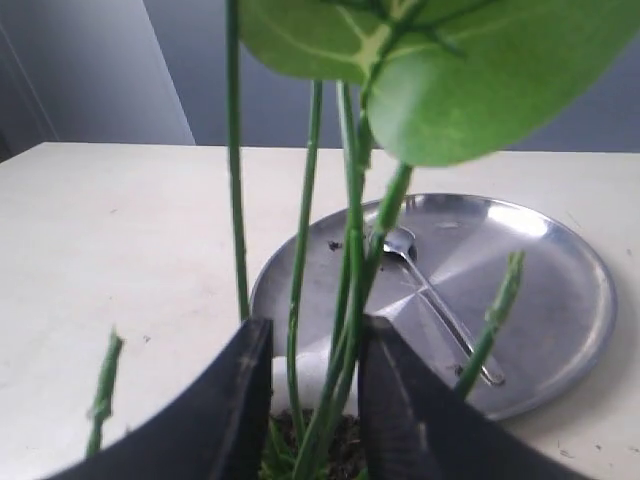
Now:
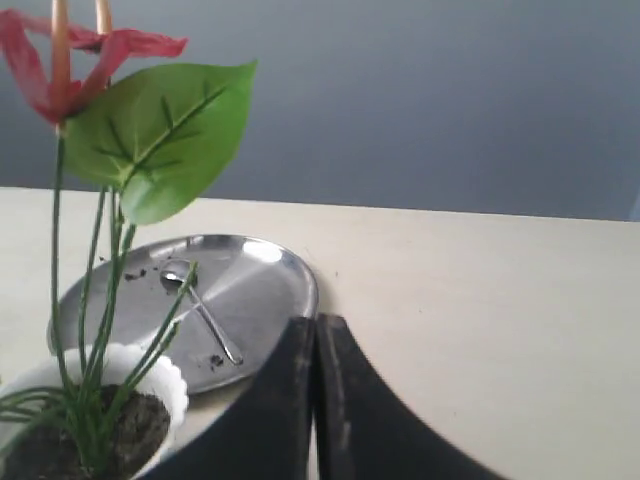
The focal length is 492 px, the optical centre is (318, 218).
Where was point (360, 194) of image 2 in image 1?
[618, 142]
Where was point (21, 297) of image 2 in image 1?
[223, 264]
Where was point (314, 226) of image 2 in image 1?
[577, 183]
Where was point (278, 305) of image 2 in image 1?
[545, 297]
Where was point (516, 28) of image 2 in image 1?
out of view
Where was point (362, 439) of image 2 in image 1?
on the gripper
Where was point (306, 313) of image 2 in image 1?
[598, 315]
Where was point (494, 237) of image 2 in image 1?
out of view
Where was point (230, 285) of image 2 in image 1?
[466, 263]
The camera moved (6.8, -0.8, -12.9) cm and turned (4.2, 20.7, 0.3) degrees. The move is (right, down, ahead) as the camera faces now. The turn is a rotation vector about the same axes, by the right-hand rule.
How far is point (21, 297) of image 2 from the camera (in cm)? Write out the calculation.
Match in image 1: (223, 264)
Lens distortion: small
Without the rotation = (223, 264) rotated by (-4.2, -20.7, -0.3) degrees = (13, 312)
Shift in y = 312 - 297 = 15 px
Pixels from centre = 312 - 218 = 94 px
Depth = (focal length · move down - pixels from centre · move ahead) / shift = (492 · (-0.8) - 94 · (-12.9)) / 15 = (-393.6 - (-1212.6)) / 15 = 819 / 15 = 54.6 cm
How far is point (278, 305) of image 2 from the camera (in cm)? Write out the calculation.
Match in image 1: (545, 297)
Lens distortion: small
Without the rotation = (545, 297) rotated by (-4.2, -20.7, -0.3) degrees = (355, 325)
Shift in x = 355 - 278 = 77 px
Pixels from centre = 355 - 318 = 37 px
Depth = (focal length · move right - pixels from centre · move ahead) / shift = (492 · 6.8 - 37 · (-12.9)) / 77 = (3345.6 - (-477.3)) / 77 = 3822.9 / 77 = 49.6 cm
